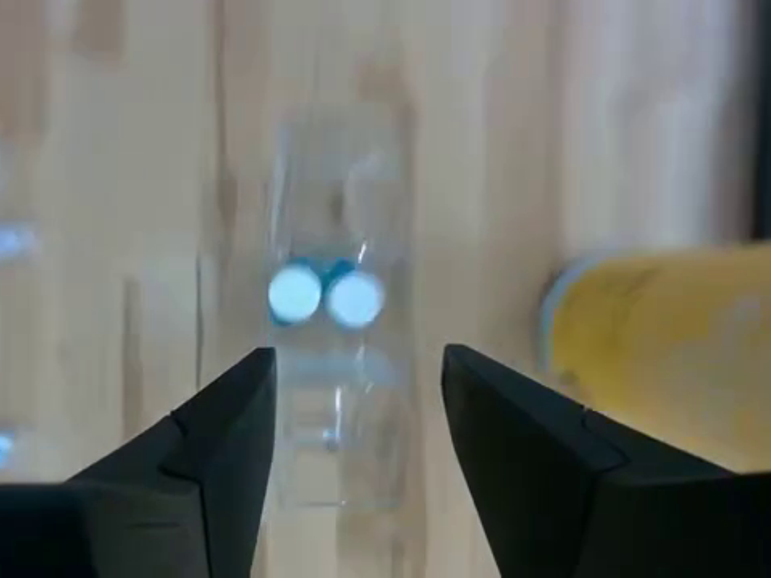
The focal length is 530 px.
**Question:** I need to know whether the holder @ column 339, row 209 is less than 100 mm from the hand's fingertips.
**Answer:** No

